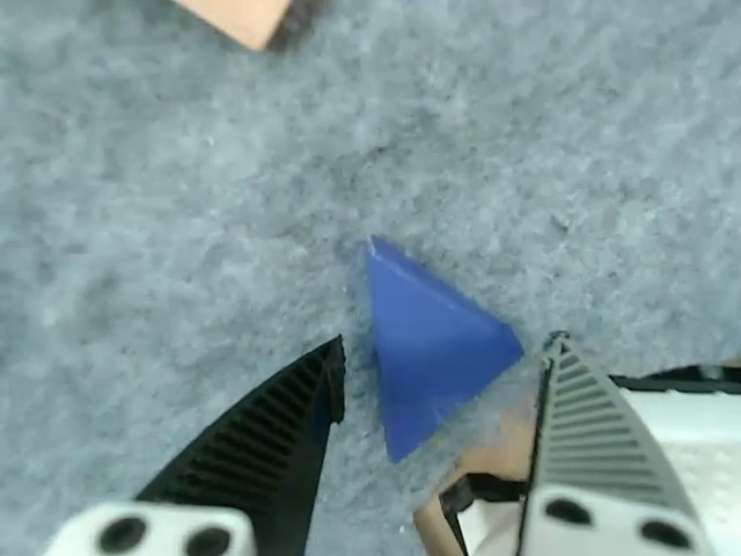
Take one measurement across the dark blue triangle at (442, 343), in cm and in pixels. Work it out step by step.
Real span ≈ 3.3 cm
Endpoints: (374, 350), (518, 337)
Apparent span = √((518 - 374)² + (350 - 337)²) = 145 px
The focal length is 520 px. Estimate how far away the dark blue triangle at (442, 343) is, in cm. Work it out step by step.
Depth = focal length × real span / apparent span = 520 × 3.3 / 145 = 11.8 cm
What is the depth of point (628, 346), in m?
0.131
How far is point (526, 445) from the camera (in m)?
0.146
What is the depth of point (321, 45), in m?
0.090
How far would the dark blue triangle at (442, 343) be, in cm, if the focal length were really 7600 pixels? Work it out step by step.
Depth = focal length × real span / apparent span = 7600 × 3.3 / 145 = 173.0 cm
